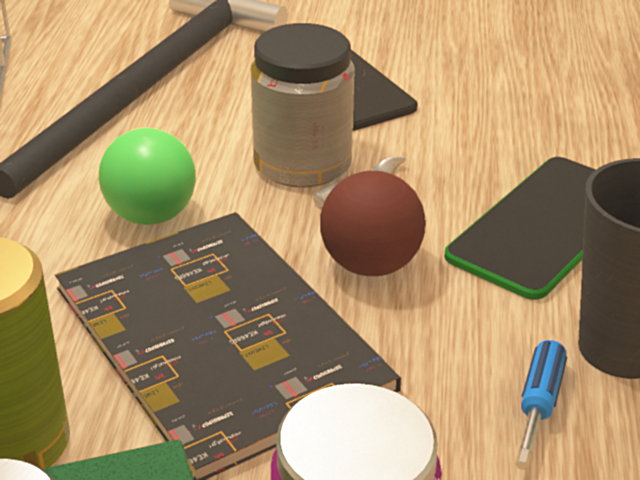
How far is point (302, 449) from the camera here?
1.601 feet

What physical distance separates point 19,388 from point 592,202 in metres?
0.319

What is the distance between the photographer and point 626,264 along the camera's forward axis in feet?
2.067

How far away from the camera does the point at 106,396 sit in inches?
26.37

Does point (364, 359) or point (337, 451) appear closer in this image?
point (337, 451)

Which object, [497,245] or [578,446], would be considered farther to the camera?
[497,245]

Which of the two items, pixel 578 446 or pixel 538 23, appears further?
pixel 538 23

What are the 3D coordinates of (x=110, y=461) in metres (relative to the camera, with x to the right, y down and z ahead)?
(-0.105, 0.111, 0.577)

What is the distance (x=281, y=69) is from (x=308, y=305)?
0.173m

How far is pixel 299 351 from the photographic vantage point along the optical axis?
685 millimetres

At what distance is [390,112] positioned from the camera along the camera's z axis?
0.920 m

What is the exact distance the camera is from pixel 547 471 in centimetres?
62.6

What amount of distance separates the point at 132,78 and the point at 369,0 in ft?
0.929

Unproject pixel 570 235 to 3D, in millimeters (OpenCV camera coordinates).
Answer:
(171, -3, 787)

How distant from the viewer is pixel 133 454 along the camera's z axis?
0.581m

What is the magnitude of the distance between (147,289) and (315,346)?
0.390ft

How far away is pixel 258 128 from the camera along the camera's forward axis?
0.829 m

